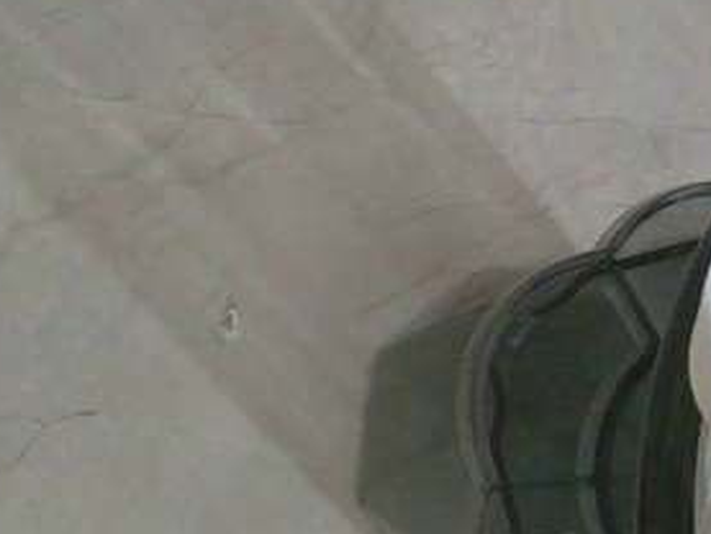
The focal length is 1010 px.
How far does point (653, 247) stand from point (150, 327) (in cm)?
12.8

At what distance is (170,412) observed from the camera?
0.24 m

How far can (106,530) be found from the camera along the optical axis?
0.24 m

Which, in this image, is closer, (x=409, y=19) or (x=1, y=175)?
(x=1, y=175)

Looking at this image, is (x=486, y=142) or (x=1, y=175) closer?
(x=1, y=175)

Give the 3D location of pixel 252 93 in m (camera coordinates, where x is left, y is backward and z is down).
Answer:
(0.025, -0.257, -0.043)

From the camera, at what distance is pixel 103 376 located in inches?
9.51

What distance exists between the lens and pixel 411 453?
0.830 feet

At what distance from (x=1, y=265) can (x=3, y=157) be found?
0.03 meters

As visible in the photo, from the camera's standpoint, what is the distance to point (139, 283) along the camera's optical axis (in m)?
0.25

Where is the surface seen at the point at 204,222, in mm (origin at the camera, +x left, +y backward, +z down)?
(37, -251, -11)

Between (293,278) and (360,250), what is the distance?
19mm

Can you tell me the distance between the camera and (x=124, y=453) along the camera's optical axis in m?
0.24

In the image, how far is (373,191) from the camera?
26.0 centimetres

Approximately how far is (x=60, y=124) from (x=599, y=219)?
0.459ft

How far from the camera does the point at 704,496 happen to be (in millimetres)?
88

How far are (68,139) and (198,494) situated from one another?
90mm

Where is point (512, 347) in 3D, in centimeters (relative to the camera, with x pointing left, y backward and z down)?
(-2.5, -16.0, 1.3)

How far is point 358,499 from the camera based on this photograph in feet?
0.82
